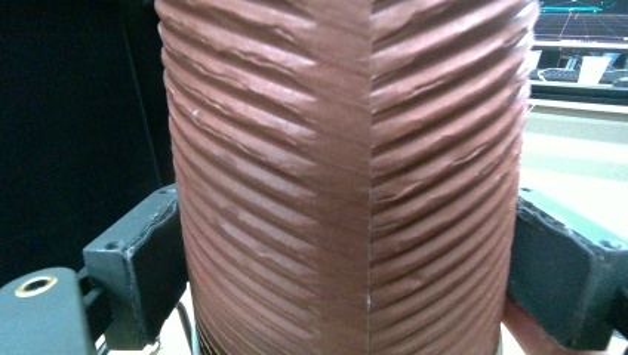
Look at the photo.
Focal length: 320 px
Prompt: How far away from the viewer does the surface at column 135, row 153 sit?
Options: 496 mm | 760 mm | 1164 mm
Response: 1164 mm

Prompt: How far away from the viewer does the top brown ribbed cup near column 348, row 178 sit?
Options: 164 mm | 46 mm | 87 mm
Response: 46 mm

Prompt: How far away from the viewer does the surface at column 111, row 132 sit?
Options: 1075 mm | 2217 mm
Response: 1075 mm

